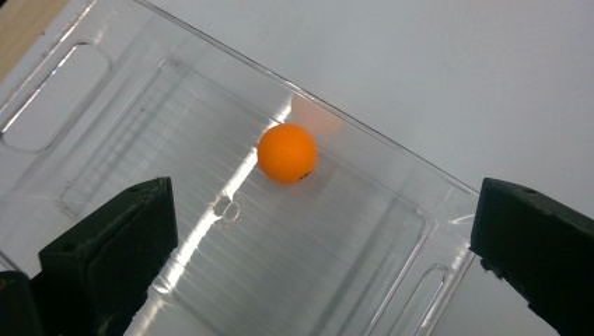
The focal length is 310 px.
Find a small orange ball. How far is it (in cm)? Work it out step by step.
Position in the image: (287, 151)
Opposite edges: (287, 123), (287, 182)
Span in pixels = 182 − 123 = 59 px
Real span ≈ 3.8 cm
Depth = focal length × real span / span in pixels = 310 × 3.8 / 59 = 20.0 cm
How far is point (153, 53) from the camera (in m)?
0.272
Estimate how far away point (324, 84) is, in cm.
24.5
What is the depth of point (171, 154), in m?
0.247
